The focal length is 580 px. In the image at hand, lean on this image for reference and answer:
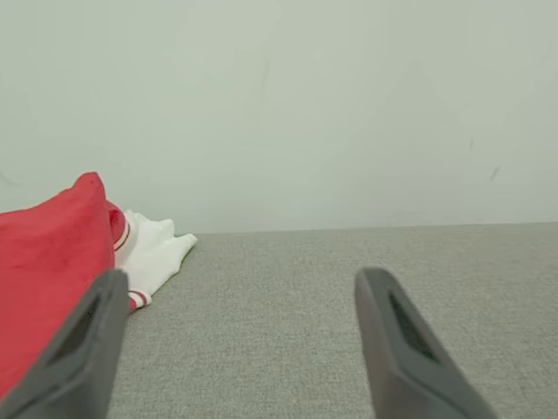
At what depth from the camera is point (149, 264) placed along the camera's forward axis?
0.42 meters

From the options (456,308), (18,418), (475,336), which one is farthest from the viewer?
(456,308)

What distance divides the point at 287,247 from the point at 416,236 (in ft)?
0.36

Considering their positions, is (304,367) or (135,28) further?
(135,28)

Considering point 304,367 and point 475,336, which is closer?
point 304,367

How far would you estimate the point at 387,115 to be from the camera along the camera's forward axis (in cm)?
63.0

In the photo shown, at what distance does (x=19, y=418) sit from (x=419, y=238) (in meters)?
0.43

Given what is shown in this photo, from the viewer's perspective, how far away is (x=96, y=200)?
0.36 m

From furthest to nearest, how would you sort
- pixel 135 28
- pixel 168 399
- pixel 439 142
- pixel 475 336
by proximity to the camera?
pixel 439 142 > pixel 135 28 > pixel 475 336 > pixel 168 399

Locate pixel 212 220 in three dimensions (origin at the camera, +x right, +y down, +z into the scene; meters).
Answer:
(-0.076, 0.012, 0.652)

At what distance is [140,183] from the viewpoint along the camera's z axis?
63.2cm

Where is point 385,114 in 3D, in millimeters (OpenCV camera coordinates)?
(112, -101, 629)

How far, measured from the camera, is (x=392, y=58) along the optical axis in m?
0.61

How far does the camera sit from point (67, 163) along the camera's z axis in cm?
61.8

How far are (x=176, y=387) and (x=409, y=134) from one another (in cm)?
43.4

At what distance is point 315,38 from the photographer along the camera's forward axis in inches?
23.59

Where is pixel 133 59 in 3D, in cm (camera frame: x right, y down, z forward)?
(-15.2, -15.5, 59.1)

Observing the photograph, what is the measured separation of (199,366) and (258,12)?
1.314 ft

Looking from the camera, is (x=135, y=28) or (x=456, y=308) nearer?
(x=456, y=308)

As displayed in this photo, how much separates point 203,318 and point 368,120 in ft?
1.16

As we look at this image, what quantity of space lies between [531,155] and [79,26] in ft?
1.65

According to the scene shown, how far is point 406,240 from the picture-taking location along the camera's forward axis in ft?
1.56

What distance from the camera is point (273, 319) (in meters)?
0.34
